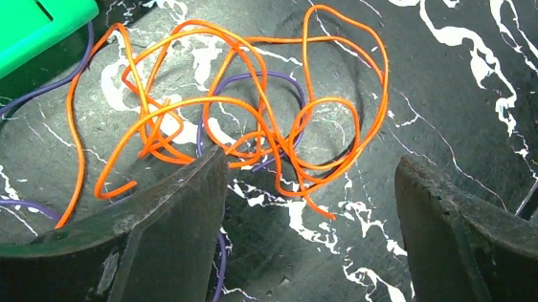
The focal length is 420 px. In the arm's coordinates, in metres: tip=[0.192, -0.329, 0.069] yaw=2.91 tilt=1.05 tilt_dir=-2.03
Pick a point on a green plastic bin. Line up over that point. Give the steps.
Green plastic bin: pixel (4, 0)
Going straight down, the gripper lands at: (269, 161)
Error right in the picture ≈ -0.099 m
Error up in the picture ≈ 0.050 m
Picture right, in the arm's axes = (cos(yaw), sin(yaw)) = (cos(2.91), sin(2.91)) = (-0.973, 0.230)
Picture up, in the arm's axes = (-sin(yaw), cos(yaw)) = (-0.230, -0.973)
Move = error right * picture right + error up * picture up = -0.099 * (-0.973, 0.230) + 0.050 * (-0.230, -0.973) = (0.085, -0.071) m
New position = tip + move = (0.192, -0.329) + (0.085, -0.071) = (0.277, -0.400) m
Length of the move = sqrt(0.085^2 + (-0.071)^2) = 0.111 m
Lined up already (within 0.02 m)? 0.111 >= 0.02, so no
